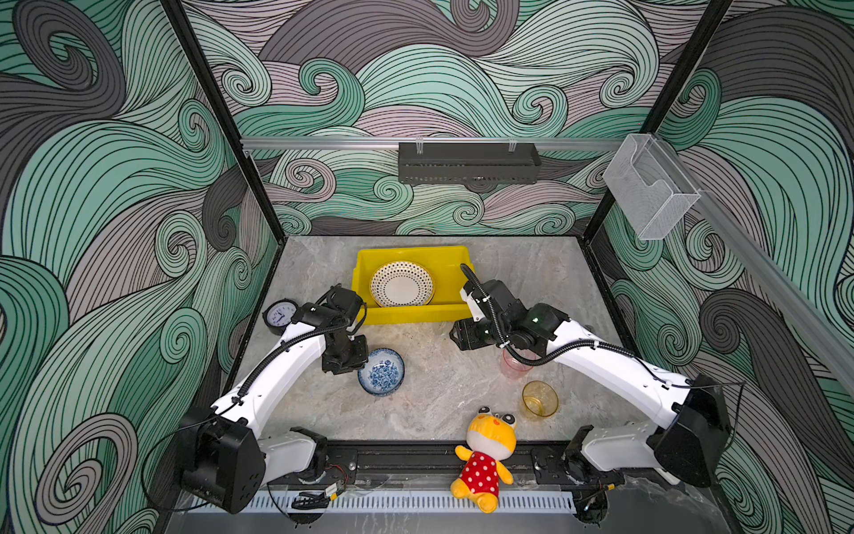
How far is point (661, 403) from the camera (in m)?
0.420
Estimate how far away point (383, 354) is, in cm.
84.4
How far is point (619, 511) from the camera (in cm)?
70.1
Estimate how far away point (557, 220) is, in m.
1.227
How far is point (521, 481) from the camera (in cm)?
72.9
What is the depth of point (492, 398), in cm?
85.5
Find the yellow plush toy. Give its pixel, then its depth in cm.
(491, 437), 72.2 cm
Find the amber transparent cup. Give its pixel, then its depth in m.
(539, 400), 0.838 m
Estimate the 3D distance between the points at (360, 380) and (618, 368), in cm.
56.6
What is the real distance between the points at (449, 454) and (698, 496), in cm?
54.2
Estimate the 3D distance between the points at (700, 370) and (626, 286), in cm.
32.5
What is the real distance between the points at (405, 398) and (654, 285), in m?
0.779
